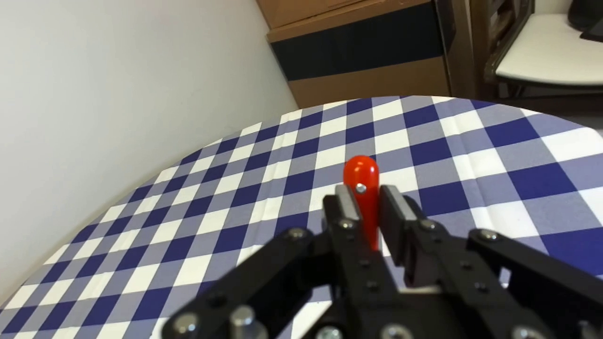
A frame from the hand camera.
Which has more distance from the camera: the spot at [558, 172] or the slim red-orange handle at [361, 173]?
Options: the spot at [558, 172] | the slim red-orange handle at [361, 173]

the spot at [558, 172]

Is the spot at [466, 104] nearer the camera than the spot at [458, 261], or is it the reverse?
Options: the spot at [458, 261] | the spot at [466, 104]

the spot at [458, 261]

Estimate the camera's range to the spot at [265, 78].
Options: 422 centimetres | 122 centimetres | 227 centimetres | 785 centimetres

122 centimetres

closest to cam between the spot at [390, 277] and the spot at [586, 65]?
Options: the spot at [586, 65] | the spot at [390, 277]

the spot at [390, 277]

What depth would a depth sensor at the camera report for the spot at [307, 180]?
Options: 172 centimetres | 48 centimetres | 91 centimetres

48 centimetres

